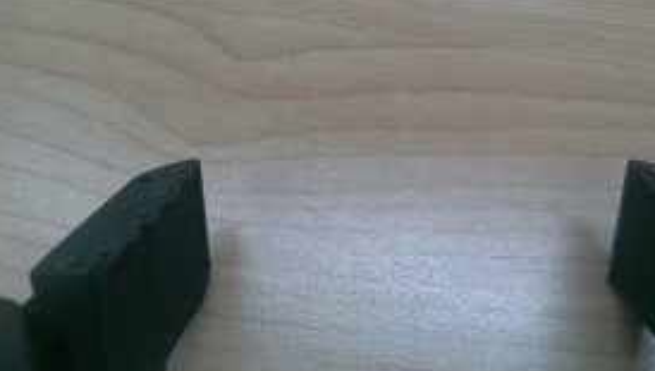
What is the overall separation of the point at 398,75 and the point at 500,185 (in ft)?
0.119

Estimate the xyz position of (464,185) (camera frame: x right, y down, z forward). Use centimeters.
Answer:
(3.0, 0.0, 11.0)

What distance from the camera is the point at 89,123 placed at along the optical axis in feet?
0.406

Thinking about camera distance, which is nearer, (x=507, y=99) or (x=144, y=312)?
(x=144, y=312)

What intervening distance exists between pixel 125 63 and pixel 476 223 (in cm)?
9.3

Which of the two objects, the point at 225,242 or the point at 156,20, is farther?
the point at 156,20

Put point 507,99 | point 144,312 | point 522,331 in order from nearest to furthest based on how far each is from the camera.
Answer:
point 144,312, point 522,331, point 507,99

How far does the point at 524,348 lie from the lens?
0.096 meters

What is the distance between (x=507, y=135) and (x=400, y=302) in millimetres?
46

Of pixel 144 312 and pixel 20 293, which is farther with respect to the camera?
pixel 20 293

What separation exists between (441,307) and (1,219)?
9.3cm

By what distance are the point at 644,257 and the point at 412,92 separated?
6.2cm

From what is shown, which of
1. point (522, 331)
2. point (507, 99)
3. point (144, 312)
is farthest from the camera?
point (507, 99)

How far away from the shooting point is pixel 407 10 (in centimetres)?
13.2

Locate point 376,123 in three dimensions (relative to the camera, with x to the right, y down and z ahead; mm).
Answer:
(11, -14, 118)

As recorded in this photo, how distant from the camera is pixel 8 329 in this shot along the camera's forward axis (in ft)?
0.200

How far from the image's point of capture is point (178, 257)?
3.20 inches

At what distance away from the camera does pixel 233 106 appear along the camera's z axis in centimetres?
12.3

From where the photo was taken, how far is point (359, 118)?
11.9cm

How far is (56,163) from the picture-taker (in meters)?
0.119

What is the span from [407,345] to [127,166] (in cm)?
7.1

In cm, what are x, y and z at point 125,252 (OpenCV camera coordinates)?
(-2.5, 0.8, 6.7)

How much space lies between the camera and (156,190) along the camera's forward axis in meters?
0.080
